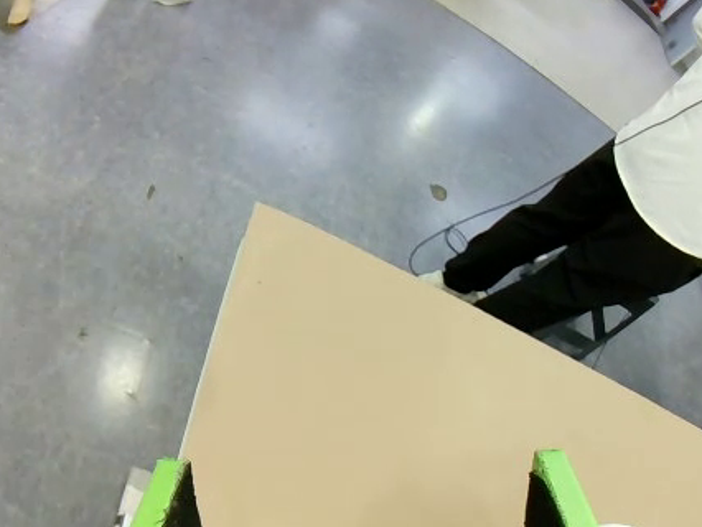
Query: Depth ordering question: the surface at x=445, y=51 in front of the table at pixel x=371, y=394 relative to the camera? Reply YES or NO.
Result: NO.
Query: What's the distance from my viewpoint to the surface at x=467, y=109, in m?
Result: Around 2.595m.
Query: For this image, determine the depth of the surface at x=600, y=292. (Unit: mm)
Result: Around 1227mm.
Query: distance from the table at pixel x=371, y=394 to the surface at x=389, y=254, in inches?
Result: Around 53.3in.
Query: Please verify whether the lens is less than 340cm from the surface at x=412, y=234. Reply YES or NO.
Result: YES.
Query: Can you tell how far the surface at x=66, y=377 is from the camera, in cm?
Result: Around 114.6cm.
